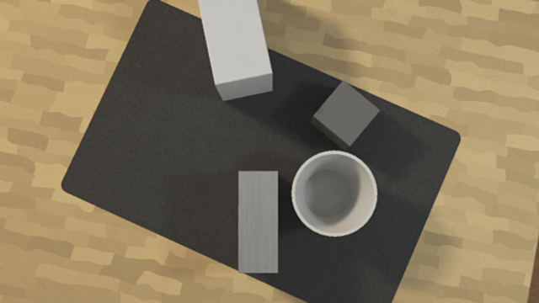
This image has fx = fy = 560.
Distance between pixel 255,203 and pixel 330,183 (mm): 112 mm
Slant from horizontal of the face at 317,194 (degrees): 0 degrees
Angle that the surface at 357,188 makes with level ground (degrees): 80 degrees
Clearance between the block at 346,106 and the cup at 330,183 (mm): 14 mm
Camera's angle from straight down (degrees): 4 degrees
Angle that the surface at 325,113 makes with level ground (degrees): 0 degrees
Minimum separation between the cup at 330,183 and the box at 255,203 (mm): 14 mm
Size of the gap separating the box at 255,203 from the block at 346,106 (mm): 69 mm
